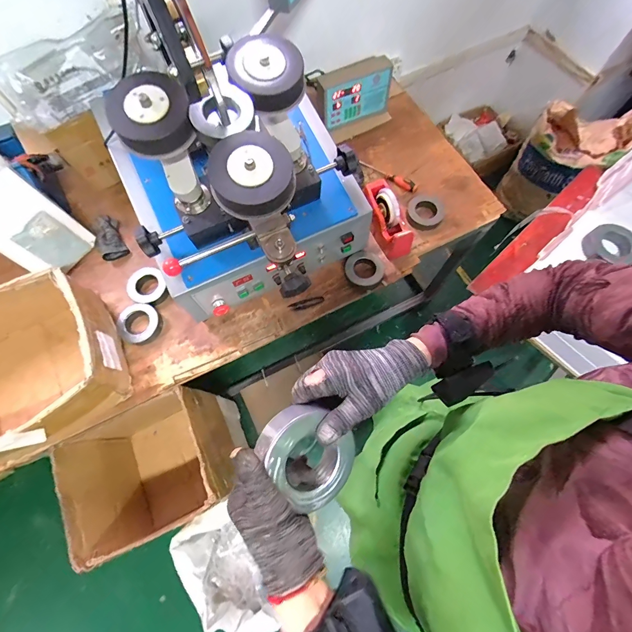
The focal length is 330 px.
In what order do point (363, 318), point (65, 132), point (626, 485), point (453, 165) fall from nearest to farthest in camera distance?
point (626, 485) < point (65, 132) < point (453, 165) < point (363, 318)

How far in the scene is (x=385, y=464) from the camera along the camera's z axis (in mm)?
467

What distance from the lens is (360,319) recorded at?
1.66m

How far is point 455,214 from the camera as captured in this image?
96.7 cm

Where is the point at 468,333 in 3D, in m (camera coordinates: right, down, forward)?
(0.165, 0.019, 0.354)

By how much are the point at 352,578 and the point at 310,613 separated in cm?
4.5

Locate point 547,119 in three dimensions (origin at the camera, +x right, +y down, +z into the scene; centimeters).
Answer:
(89.5, -76.1, 126.6)

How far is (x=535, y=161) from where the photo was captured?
1332 millimetres

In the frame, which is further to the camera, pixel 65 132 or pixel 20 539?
pixel 20 539

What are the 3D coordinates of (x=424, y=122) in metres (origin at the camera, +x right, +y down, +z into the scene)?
(0.330, -0.589, 0.997)

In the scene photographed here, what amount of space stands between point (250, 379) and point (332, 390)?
1129 mm

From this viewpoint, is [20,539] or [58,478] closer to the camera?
[58,478]

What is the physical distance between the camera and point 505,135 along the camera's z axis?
160.3cm

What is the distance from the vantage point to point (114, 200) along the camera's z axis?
97.3 cm

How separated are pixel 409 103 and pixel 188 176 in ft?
2.64

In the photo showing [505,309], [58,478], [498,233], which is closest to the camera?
[505,309]

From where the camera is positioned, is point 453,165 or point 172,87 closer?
point 172,87

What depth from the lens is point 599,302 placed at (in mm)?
297

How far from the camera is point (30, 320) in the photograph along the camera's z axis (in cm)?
88.6

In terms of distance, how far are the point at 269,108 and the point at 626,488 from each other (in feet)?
2.39

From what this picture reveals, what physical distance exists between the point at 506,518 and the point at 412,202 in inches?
36.72

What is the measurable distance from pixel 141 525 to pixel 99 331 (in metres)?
0.65

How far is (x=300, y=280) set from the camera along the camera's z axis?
63.1 centimetres
